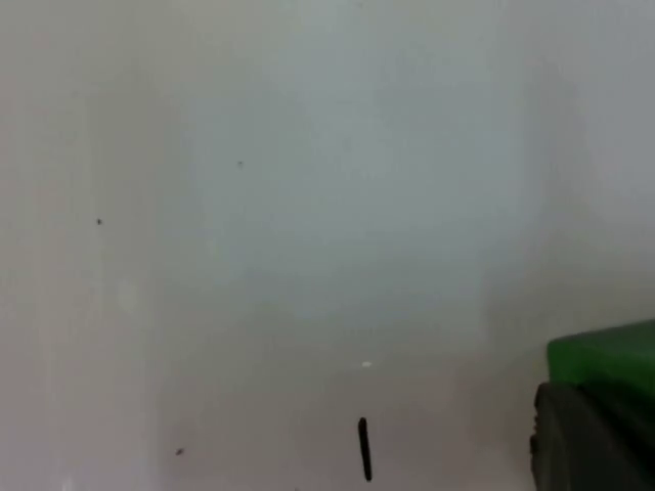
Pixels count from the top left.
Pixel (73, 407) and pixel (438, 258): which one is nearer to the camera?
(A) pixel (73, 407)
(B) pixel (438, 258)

(A)

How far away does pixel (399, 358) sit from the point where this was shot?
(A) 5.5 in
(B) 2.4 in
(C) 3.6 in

(A)

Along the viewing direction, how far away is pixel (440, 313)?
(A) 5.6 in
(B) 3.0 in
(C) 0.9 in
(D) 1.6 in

(A)

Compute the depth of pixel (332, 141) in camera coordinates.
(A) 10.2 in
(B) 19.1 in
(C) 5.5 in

(C)

